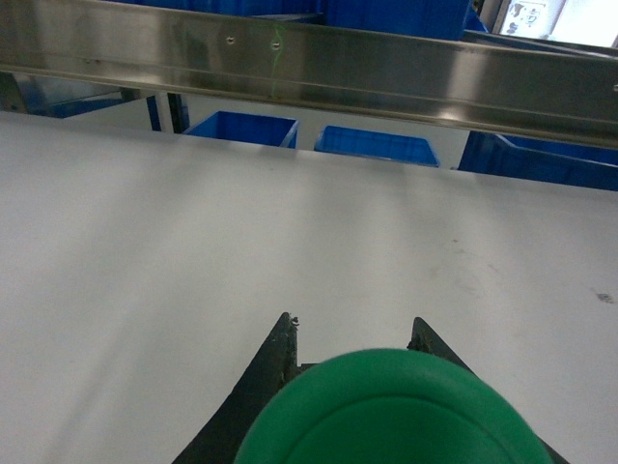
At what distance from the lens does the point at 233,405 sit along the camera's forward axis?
7.0 centimetres

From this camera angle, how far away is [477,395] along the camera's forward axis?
0.062 meters

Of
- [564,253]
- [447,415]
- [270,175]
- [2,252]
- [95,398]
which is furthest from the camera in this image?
[270,175]

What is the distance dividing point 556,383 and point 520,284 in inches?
4.47

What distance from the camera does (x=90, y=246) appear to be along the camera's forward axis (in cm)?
39.2

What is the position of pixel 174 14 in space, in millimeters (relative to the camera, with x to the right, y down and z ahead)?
(-158, -250, 428)

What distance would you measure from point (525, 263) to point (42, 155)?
62.6cm

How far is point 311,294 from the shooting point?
364mm

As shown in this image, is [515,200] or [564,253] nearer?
[564,253]

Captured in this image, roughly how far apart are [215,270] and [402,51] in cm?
31.1

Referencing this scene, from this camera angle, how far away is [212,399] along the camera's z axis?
0.275 metres

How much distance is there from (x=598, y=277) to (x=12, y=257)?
1.981ft

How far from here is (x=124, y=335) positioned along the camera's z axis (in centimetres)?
31.1

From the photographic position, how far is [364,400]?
0.203 ft

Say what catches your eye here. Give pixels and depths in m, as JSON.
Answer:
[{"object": "green-capped push-button", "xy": [391, 411], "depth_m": 0.060}]

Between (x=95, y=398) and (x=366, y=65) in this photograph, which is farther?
(x=366, y=65)

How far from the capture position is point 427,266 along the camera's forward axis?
0.410 meters

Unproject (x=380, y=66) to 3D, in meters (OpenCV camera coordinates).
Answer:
(0.074, -0.196, 0.436)
